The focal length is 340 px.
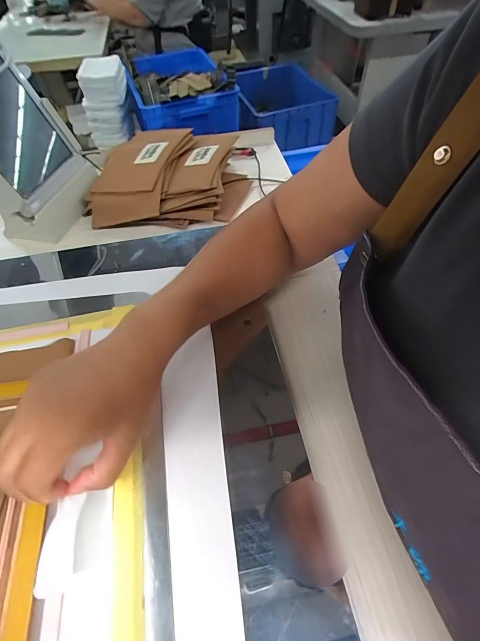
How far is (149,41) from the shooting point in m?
1.577

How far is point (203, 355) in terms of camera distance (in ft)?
1.139

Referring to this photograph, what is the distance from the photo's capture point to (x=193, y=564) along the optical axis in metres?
0.245

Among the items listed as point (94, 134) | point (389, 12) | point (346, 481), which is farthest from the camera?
point (389, 12)

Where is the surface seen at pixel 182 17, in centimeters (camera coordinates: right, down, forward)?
(-25.6, -135.1, 151.4)

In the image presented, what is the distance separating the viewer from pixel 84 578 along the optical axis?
0.798ft

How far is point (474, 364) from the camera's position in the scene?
0.184 m

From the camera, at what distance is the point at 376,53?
65.26 inches

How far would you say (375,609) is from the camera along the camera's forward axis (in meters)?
0.239

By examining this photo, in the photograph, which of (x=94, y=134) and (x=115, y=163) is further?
(x=94, y=134)

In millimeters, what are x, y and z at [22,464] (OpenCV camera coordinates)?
(-137, 91, 213)

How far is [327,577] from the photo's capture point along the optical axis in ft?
1.541

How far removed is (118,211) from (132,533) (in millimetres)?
406

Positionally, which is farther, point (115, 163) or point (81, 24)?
point (81, 24)

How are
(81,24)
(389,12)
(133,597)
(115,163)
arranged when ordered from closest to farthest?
1. (133,597)
2. (115,163)
3. (389,12)
4. (81,24)

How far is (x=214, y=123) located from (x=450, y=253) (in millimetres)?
1312

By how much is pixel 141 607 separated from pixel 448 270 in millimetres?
300

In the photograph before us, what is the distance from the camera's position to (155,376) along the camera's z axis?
26.9 centimetres

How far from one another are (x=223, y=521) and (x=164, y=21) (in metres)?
1.944

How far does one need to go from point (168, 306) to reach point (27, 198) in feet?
1.082

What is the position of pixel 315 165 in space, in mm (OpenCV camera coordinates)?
(73, -150, 328)

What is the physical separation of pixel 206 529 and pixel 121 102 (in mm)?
1420

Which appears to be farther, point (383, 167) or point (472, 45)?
point (383, 167)
